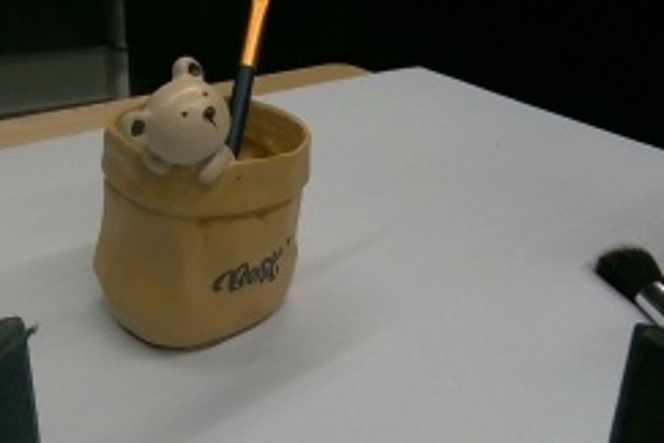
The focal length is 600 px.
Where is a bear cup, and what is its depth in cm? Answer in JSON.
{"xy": [195, 252], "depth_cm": 20.8}
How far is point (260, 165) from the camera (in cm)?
20.3
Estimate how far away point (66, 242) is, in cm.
29.3
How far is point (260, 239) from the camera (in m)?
0.22
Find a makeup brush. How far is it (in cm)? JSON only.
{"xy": [627, 263], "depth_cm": 29.8}
